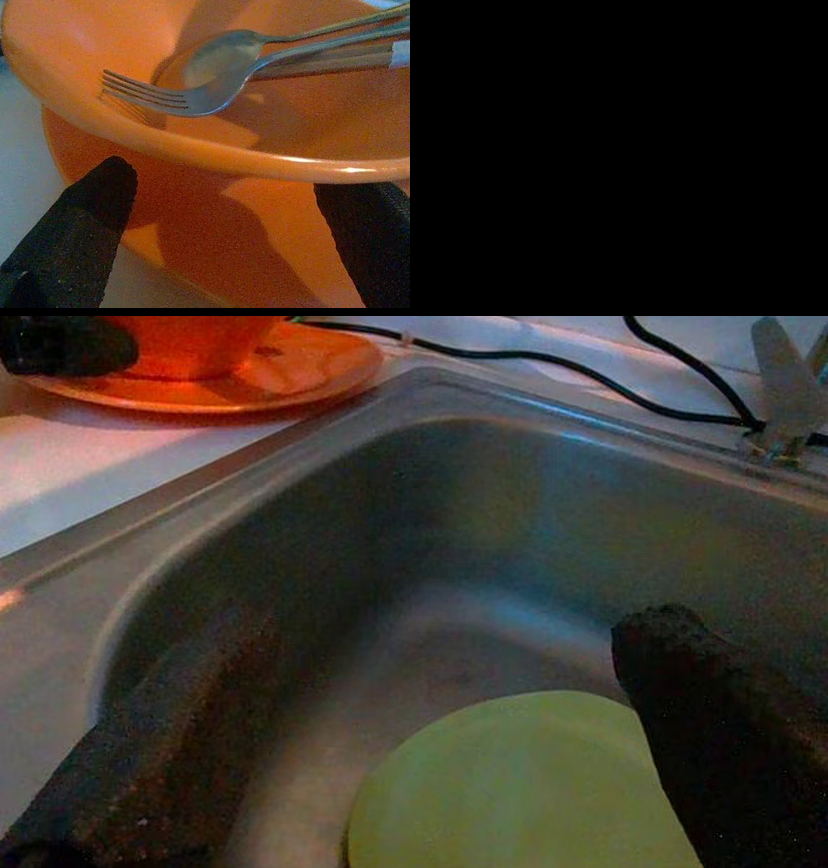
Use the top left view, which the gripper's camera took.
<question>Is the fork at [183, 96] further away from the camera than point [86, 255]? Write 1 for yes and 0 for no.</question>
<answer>1</answer>
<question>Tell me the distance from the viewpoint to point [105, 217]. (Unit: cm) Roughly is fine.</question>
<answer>approximately 8 centimetres</answer>
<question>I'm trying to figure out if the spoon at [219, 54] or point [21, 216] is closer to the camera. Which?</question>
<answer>point [21, 216]</answer>
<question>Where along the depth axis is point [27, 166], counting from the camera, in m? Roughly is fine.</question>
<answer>approximately 0.13 metres</answer>
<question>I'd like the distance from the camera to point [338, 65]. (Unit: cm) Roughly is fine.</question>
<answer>approximately 11 centimetres</answer>
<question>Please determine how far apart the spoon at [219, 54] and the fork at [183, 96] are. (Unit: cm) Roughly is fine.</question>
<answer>approximately 3 centimetres</answer>
